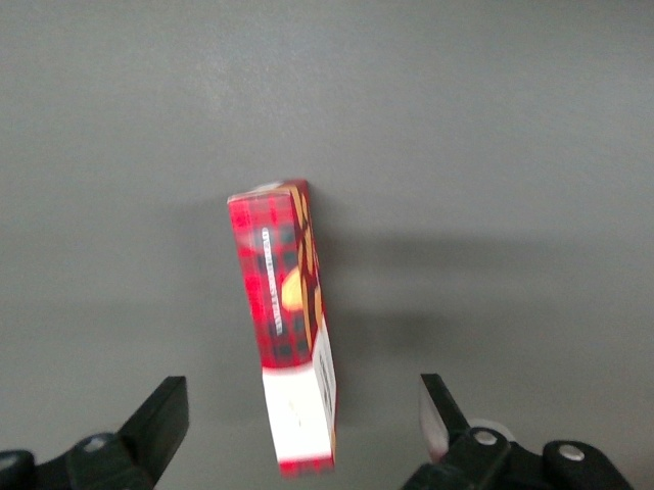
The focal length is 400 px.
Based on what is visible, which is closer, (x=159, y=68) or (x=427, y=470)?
(x=427, y=470)

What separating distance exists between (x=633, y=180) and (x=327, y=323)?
294 mm

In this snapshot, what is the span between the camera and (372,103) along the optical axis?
1.077 ft

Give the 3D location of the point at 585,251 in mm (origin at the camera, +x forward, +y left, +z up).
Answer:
(353, -229, -1)

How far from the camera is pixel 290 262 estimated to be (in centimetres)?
25.2

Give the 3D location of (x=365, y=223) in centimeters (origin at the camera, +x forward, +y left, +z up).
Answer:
(35.1, -3.1, 2.4)

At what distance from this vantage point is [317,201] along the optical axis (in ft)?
1.139

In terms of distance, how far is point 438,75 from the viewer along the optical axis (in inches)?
12.68

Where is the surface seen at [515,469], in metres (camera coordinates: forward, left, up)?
(0.098, -0.046, -0.054)

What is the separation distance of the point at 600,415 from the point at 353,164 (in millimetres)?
347

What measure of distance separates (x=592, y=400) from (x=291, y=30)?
1.442 ft

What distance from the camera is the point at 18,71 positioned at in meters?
0.328

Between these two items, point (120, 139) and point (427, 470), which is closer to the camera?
point (427, 470)

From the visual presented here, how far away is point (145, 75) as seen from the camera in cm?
32.6

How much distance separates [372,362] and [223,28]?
32.1cm

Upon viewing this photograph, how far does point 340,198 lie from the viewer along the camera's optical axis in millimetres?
346

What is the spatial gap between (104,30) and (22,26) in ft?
0.213

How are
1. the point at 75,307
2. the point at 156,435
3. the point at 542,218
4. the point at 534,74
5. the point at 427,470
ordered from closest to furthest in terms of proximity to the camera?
1. the point at 427,470
2. the point at 156,435
3. the point at 534,74
4. the point at 542,218
5. the point at 75,307

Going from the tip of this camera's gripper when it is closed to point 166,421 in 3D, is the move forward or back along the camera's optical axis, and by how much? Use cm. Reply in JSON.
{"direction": "back", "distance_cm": 3.5}

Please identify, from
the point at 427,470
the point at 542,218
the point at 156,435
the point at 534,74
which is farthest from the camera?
the point at 542,218

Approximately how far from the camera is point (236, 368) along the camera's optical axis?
38.5 centimetres

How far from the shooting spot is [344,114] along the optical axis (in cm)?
33.1

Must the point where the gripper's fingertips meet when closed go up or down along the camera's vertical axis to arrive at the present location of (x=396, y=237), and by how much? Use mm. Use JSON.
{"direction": "up", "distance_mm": 64}

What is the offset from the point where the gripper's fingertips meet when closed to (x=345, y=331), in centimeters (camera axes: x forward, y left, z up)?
(21.1, -2.7, -2.4)

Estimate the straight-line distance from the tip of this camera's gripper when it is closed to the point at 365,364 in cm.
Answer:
23.1

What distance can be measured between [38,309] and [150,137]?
7.94 inches

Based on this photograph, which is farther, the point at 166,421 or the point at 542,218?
the point at 542,218
